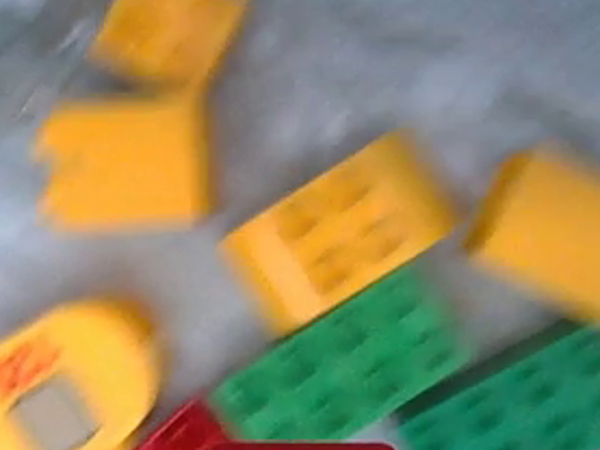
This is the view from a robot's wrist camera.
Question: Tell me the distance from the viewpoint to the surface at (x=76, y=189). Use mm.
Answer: 216

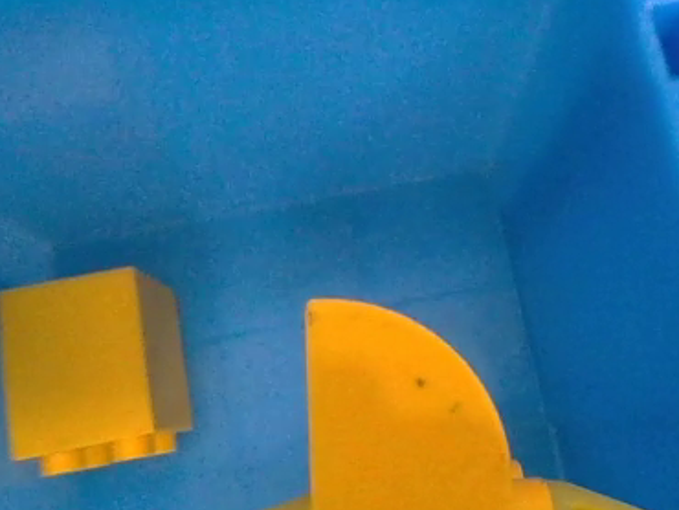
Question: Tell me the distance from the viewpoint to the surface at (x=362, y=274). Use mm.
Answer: 200

